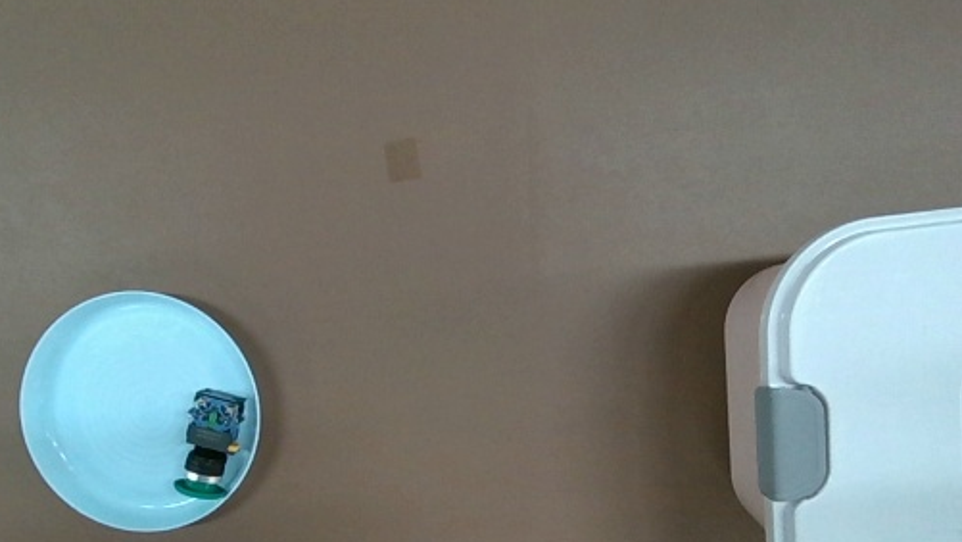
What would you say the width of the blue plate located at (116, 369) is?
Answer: It's about 0.186 m across.
